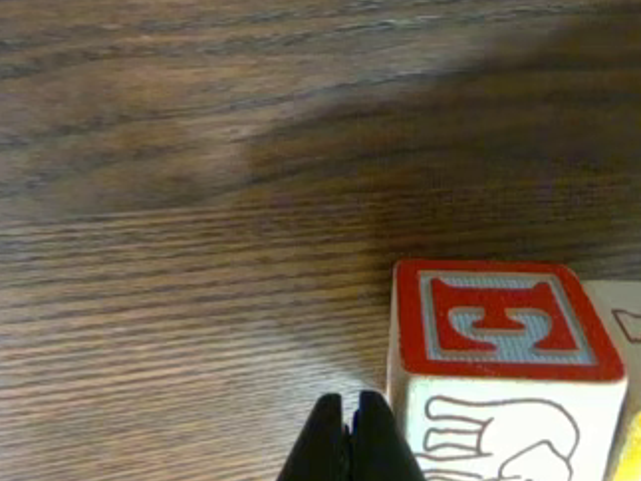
(1) Would the jaws have to travel up or down in the wrist-cam image to be aimed directly at the block @ 505,366?
Solution: Head up to aim at the block @ 505,366.
(2) Depth estimate for the block @ 505,366, please.
Solution: About 8.5 cm.
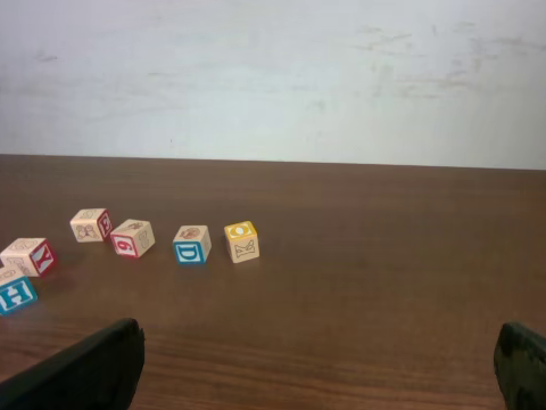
(3) Depth estimate for the block @ 6,284, please.
Solution: About 33.2 cm.
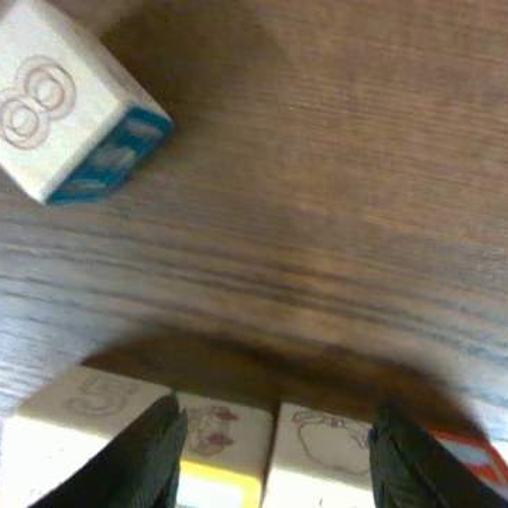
(4) Depth estimate for the block @ 34,89, please.
Solution: About 9.0 cm.
